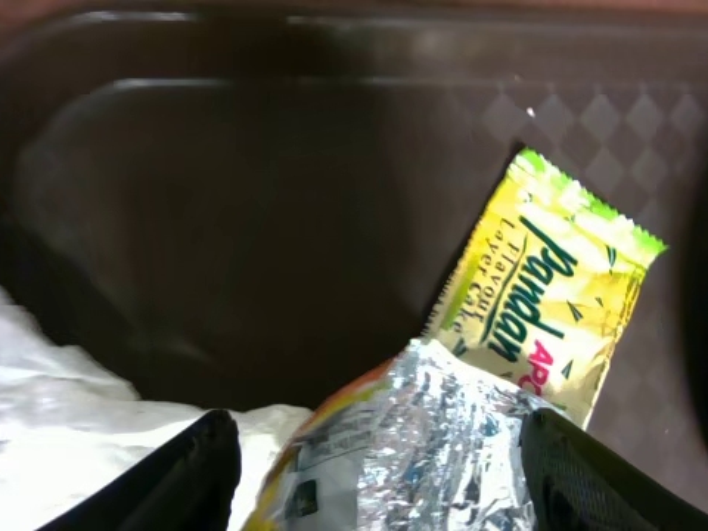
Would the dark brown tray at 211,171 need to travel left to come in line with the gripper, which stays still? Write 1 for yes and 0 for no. 0
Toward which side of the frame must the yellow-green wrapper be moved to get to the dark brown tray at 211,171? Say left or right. Left.
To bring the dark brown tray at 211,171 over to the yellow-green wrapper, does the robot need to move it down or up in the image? Down.
